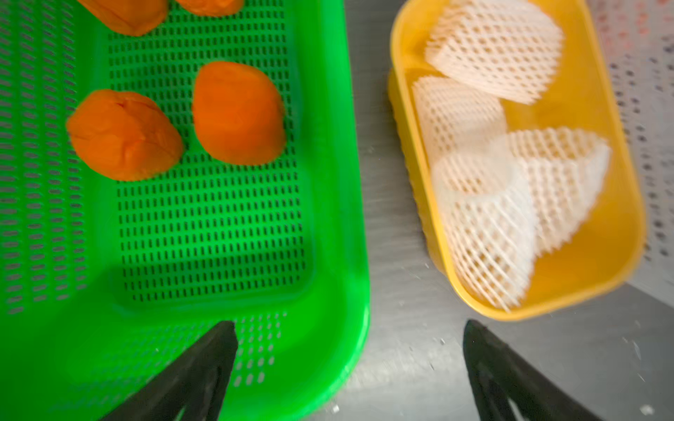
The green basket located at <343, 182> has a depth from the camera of 5 inches.
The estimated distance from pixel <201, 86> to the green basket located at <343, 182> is 4 inches.
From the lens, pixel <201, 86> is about 6 inches away.
